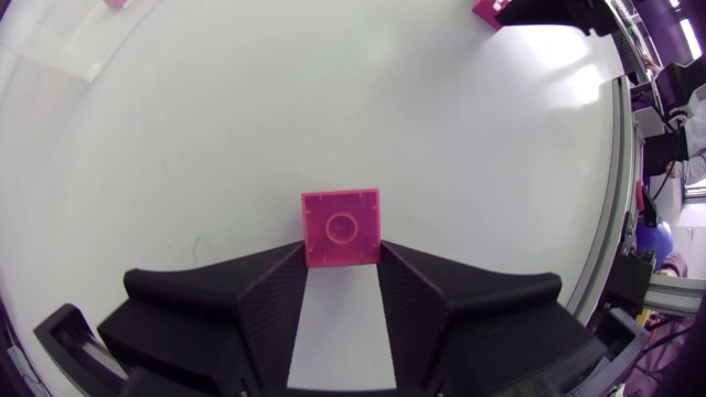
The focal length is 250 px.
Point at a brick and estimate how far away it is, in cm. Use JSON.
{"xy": [343, 225], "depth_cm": 10.5}
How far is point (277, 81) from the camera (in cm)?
13.8
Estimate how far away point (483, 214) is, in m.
0.149
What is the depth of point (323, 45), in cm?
14.4
